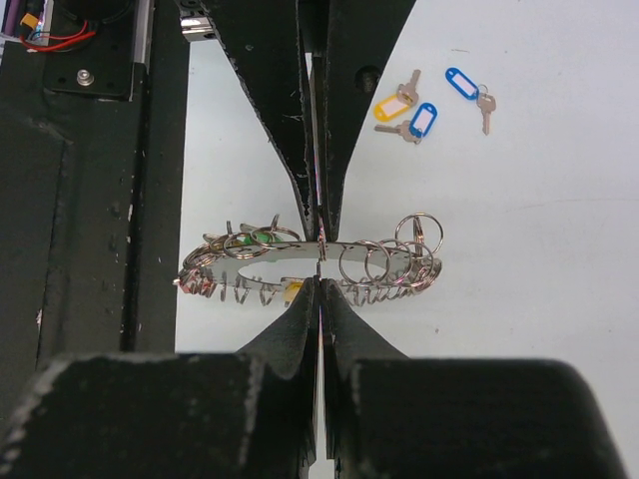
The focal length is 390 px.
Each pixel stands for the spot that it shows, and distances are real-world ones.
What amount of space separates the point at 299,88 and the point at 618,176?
0.535 metres

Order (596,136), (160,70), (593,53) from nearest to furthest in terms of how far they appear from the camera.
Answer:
(160,70) < (596,136) < (593,53)

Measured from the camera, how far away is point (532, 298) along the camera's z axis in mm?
423

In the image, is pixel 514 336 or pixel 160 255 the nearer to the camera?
pixel 160 255

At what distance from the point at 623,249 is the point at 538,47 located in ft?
0.922

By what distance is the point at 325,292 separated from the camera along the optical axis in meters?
0.125

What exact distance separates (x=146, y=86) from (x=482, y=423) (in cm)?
43.0

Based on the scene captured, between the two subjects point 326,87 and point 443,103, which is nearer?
point 326,87

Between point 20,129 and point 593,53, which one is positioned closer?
point 20,129

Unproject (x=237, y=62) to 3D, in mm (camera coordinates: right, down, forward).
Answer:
(-24, -50, 108)

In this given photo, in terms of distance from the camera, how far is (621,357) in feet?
1.411

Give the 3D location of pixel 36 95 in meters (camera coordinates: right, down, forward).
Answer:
(-0.259, -0.132, 0.347)

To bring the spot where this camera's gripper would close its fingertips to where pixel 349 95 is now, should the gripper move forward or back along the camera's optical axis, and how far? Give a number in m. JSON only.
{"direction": "back", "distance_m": 0.030}

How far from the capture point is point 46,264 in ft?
1.050

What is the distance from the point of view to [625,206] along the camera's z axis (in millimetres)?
482

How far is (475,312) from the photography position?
1.324ft

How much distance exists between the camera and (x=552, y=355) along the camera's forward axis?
41.2 cm

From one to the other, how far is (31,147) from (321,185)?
12.70 inches

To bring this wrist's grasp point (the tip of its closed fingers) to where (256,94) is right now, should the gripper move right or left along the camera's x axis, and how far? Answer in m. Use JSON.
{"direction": "left", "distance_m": 0.019}

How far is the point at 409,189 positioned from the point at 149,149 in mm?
265

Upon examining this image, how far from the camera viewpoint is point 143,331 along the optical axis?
1.099 ft

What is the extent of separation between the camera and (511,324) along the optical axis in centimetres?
40.9

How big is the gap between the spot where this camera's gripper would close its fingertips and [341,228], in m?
0.246

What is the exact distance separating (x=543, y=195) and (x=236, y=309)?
374mm

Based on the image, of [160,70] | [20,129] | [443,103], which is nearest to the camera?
[20,129]

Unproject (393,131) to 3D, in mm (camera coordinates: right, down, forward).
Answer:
(77, -122, 429)

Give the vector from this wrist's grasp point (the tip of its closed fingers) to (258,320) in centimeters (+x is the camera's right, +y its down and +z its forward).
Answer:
(-5.9, 5.4, 20.5)
